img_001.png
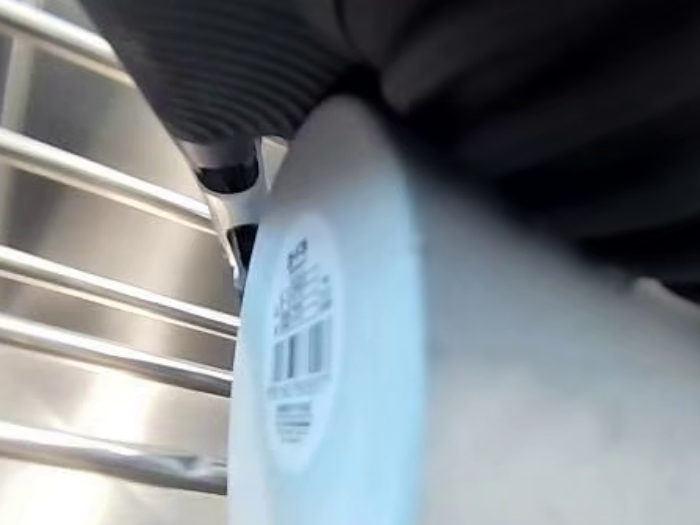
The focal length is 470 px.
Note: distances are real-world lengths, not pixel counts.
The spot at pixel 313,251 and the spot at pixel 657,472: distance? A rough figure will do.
6 centimeters

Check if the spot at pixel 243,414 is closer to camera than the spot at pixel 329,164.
no

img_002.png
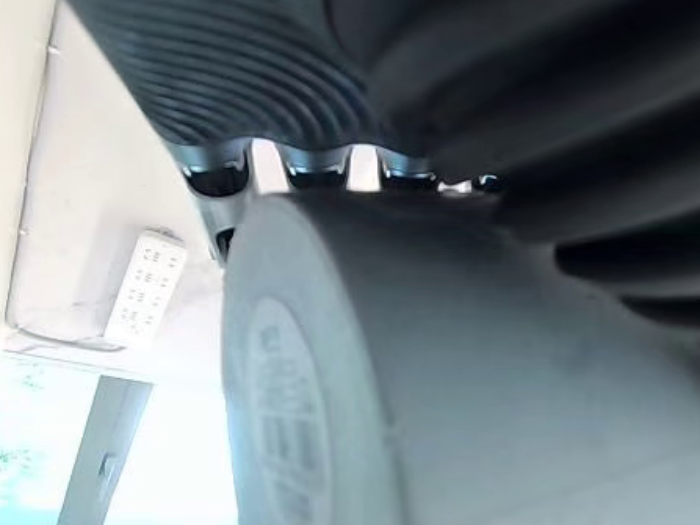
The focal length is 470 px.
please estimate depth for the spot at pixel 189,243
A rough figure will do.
74 centimeters

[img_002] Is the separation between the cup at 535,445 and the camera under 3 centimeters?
no

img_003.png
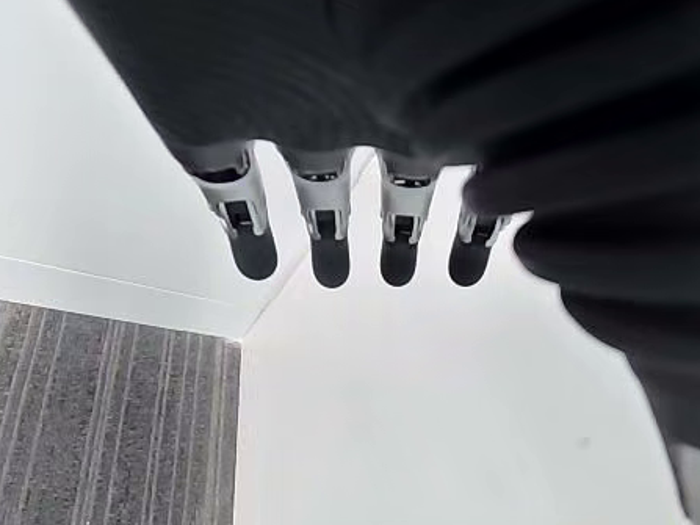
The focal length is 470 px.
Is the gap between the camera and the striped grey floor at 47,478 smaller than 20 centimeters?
no

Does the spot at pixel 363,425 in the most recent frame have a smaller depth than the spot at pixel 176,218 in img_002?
yes

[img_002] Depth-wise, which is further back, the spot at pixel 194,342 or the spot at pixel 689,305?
the spot at pixel 194,342

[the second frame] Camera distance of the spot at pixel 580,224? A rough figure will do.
6 centimeters

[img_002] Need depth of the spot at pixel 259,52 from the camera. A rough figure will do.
8 centimeters

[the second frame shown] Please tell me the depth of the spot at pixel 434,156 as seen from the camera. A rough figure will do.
7 centimeters

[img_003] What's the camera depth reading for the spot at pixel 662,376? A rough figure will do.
7 centimeters

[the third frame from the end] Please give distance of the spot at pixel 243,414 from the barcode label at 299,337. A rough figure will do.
4 centimeters

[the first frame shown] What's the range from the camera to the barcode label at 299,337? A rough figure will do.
8 centimeters

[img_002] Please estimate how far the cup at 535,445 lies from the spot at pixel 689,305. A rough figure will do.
3 centimeters

